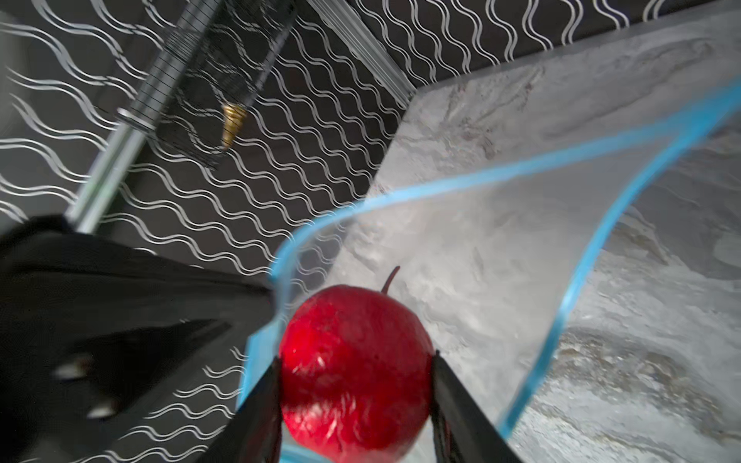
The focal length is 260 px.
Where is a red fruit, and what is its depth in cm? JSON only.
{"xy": [356, 344], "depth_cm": 8.1}
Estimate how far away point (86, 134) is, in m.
0.366
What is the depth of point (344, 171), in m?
0.604
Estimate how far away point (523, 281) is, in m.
0.278
